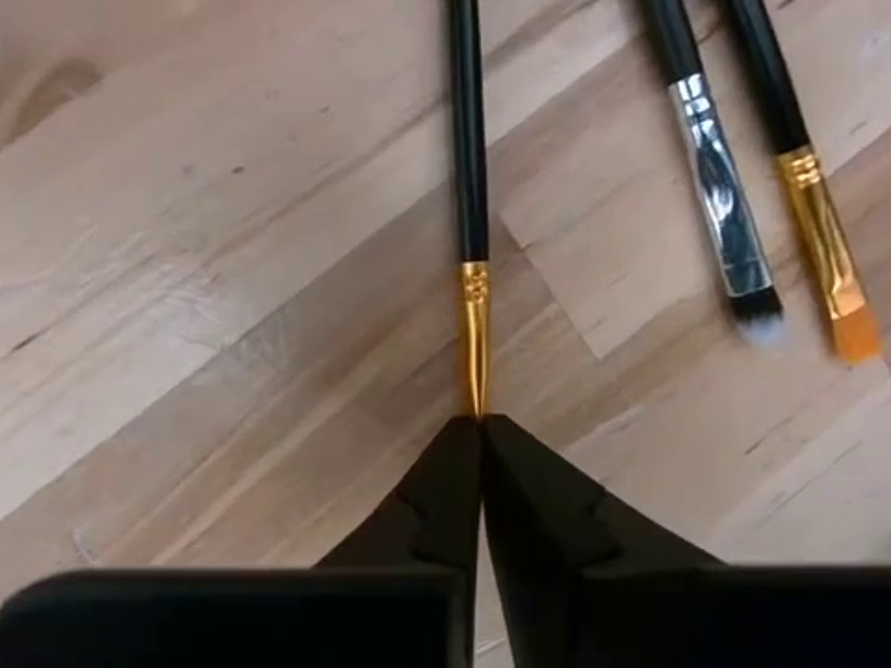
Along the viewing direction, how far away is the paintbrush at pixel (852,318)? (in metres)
Roughly 0.107 m.
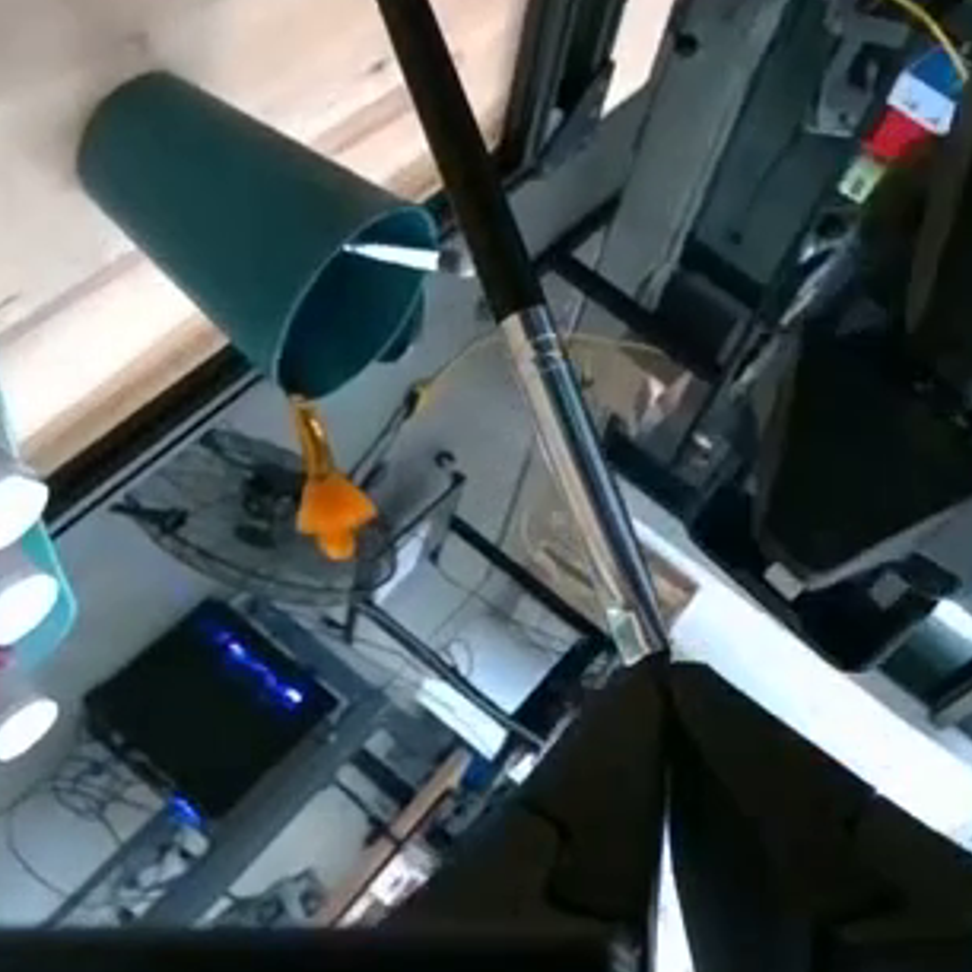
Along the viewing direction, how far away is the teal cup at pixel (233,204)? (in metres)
Roughly 0.331 m.
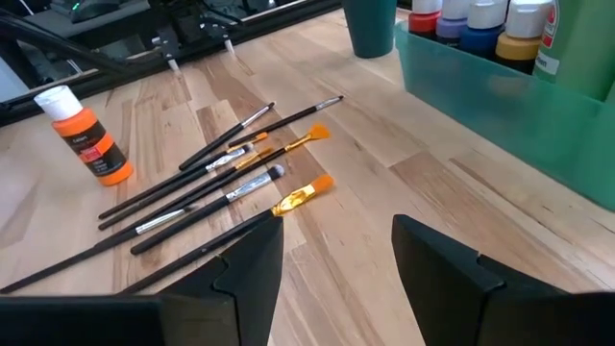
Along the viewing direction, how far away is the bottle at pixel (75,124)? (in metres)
Roughly 0.278 m.
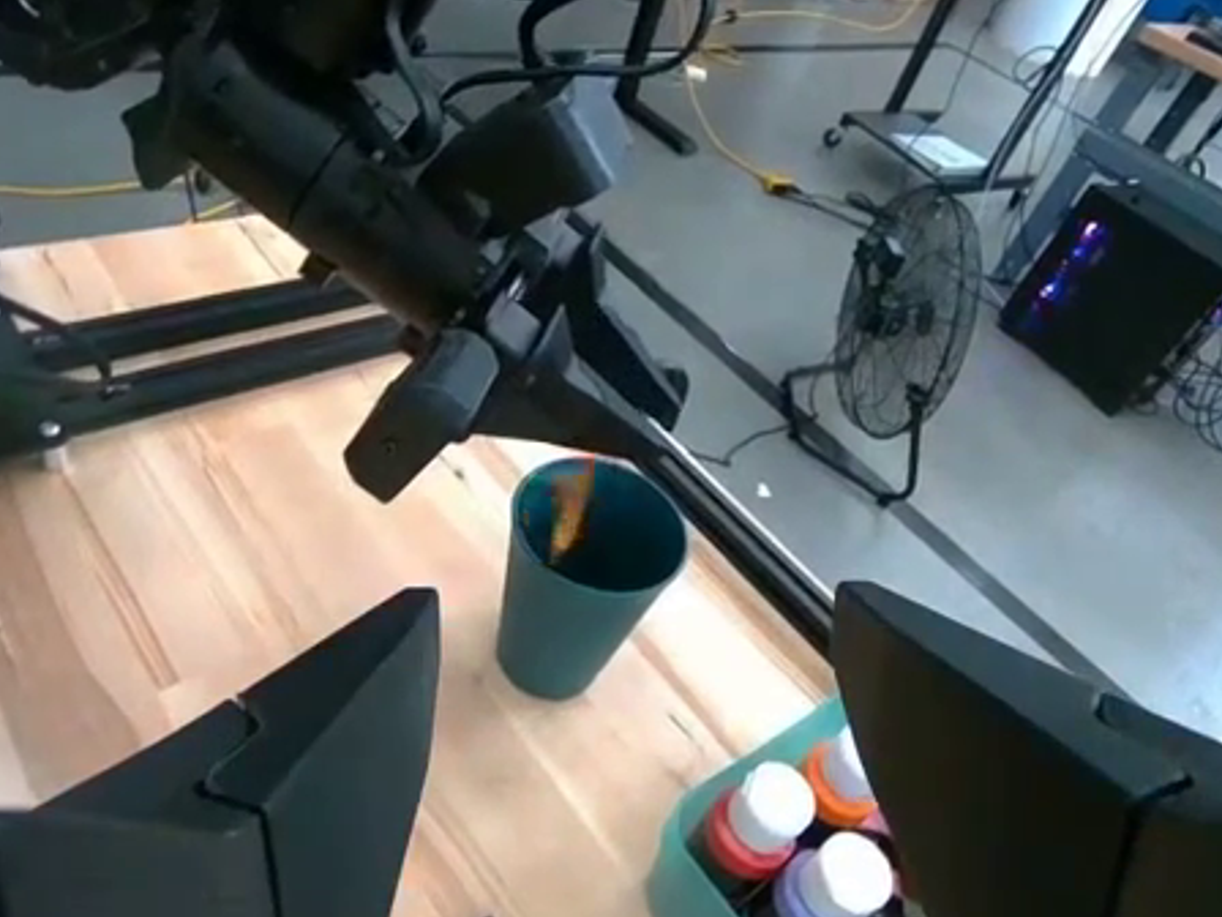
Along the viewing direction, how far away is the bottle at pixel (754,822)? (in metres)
Roughly 0.322 m.
